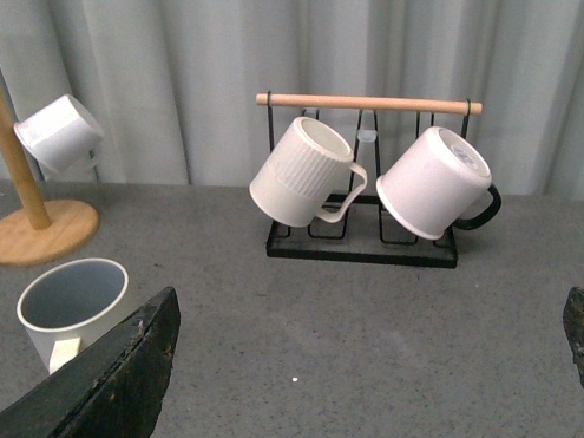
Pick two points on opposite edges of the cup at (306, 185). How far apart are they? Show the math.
Real span: about 11.5 cm
Edges: (281, 223), (340, 136)
Span in the image = sqrt((340 - 281)^2 + (223 - 136)^2) = 105 px
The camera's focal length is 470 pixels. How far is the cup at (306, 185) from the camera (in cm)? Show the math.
Distance from the camera = focal length * real span / span in the image = 470 * 11.5 / 105 = 51.5 cm
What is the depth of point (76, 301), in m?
0.406
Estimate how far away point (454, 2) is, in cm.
56.7
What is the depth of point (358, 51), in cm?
59.7
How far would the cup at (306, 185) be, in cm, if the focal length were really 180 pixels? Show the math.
Distance from the camera = focal length * real span / span in the image = 180 * 11.5 / 105 = 19.7 cm
